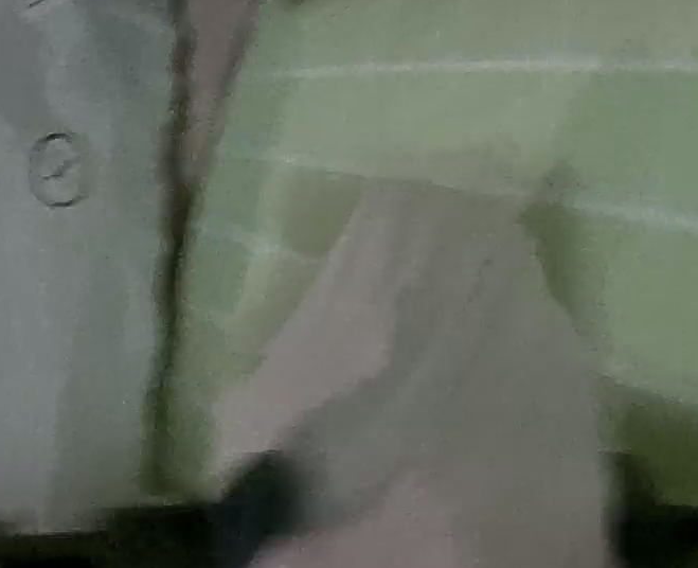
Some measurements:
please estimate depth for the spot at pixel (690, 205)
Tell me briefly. I'd estimate 141 mm.
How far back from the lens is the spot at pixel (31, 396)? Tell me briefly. The depth is 291 mm.
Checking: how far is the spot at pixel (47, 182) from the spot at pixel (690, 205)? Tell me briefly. It's about 232 mm.
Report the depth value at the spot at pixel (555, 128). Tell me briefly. I'd say 173 mm.
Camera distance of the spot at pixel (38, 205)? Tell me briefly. Somewhere near 282 mm.
